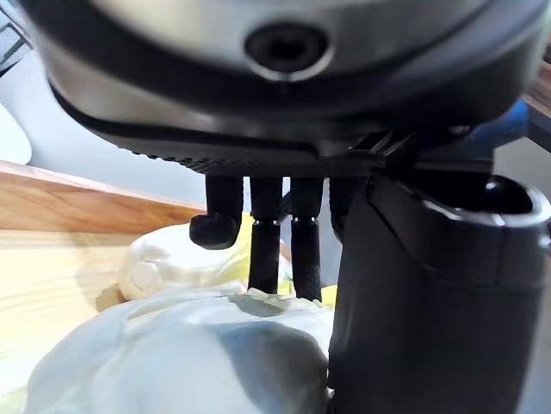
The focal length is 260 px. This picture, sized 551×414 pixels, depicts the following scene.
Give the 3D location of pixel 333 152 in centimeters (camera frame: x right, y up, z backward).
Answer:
(1.1, 1.6, -6.0)

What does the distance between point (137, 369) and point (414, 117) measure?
0.10 meters

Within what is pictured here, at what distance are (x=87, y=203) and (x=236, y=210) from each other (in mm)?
169

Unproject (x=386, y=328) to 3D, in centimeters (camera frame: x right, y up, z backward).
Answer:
(2.2, -2.3, -5.7)

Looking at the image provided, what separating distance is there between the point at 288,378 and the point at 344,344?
21mm

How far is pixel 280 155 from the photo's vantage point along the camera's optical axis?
0.06 m

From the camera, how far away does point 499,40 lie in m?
0.04

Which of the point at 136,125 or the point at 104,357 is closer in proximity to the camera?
the point at 136,125

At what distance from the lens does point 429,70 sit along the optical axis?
4.0 centimetres

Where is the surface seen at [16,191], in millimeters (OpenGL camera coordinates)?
(-184, 21, -172)

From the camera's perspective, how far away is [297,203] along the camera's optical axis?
0.488 ft

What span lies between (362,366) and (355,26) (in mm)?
72

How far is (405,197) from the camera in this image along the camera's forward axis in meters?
0.05

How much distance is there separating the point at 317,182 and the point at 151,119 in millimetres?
99

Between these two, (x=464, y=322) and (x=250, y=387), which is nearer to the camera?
(x=464, y=322)

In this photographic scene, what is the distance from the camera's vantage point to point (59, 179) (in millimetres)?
197

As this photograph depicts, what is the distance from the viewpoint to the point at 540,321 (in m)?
0.05

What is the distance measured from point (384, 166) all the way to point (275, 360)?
0.07 metres

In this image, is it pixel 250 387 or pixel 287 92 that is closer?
pixel 287 92

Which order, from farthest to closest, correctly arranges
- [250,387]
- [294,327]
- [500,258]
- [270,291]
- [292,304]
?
[270,291], [292,304], [294,327], [250,387], [500,258]

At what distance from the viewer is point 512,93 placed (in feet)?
0.14

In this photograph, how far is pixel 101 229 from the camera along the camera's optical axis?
9.74 inches

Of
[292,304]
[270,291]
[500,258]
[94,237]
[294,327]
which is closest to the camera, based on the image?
[500,258]
